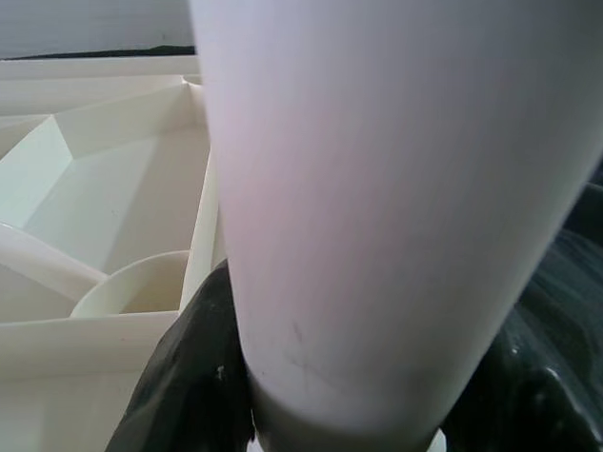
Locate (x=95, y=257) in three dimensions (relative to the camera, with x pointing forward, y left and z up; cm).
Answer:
(18.0, 9.6, -1.5)

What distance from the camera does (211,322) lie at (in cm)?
6.2

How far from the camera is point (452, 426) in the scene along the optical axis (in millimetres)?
62

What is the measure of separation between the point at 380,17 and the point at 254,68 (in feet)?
0.051

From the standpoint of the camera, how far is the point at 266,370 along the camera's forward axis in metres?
0.058

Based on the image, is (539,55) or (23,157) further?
(23,157)

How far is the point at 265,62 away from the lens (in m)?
0.045

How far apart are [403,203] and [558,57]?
0.074ft

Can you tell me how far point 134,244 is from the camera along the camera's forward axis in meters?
0.187

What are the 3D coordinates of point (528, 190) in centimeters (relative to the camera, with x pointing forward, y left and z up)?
(4.9, -2.9, 0.5)

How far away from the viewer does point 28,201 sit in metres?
0.224

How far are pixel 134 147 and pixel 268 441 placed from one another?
10.33 inches

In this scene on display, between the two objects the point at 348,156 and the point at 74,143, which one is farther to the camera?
the point at 74,143

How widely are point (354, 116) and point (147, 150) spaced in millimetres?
263

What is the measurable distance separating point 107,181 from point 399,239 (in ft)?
0.781

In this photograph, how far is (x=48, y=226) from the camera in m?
0.205

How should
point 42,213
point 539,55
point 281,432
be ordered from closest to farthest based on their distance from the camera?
point 539,55 → point 281,432 → point 42,213

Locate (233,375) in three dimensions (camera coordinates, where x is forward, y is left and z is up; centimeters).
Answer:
(5.8, 1.0, -2.2)

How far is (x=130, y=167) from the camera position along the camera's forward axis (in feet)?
0.857

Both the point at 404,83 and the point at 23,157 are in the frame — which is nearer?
the point at 404,83

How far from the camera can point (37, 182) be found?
0.776ft

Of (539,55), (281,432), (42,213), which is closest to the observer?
(539,55)
